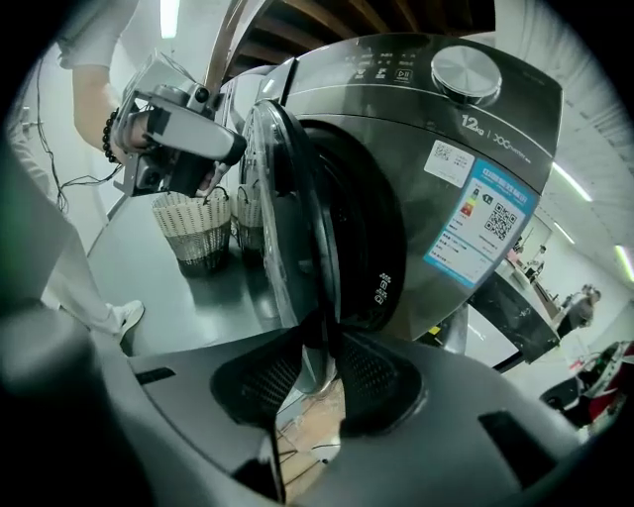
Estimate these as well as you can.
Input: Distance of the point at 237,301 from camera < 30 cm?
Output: No
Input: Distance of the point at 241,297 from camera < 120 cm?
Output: Yes
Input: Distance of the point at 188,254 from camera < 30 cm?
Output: No
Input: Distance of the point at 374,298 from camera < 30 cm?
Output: Yes
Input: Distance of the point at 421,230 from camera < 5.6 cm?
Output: No
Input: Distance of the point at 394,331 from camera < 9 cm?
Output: No
